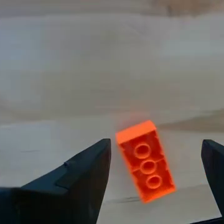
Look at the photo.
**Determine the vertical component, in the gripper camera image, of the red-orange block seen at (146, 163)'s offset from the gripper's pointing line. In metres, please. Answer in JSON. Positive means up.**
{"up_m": -0.04}

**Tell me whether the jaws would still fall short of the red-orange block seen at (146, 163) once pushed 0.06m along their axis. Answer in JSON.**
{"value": false}

